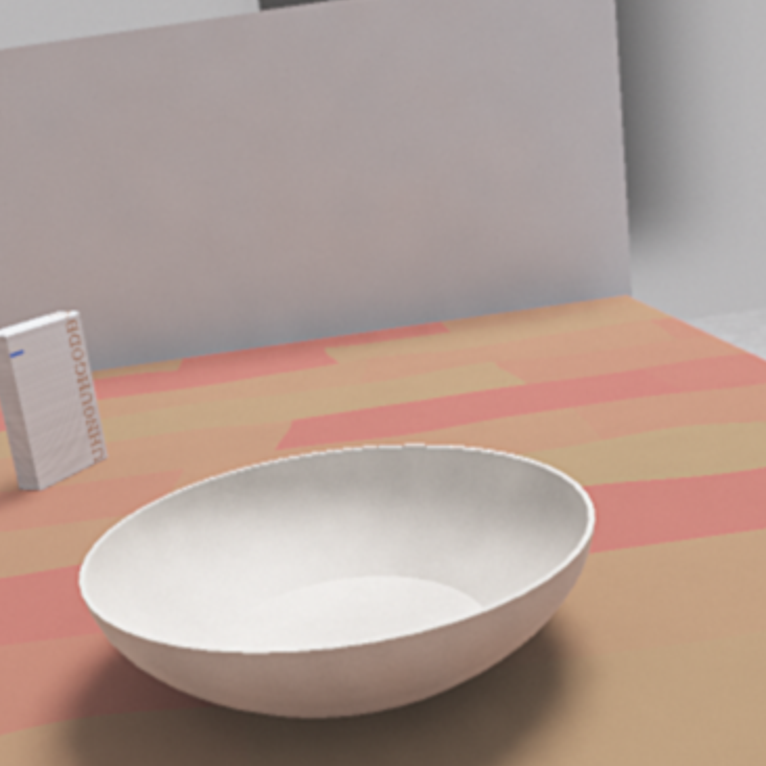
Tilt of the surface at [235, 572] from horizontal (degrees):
38
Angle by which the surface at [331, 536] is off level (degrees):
40
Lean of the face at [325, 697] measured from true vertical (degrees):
39
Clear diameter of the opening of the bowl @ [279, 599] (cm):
14
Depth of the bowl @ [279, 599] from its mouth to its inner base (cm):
4
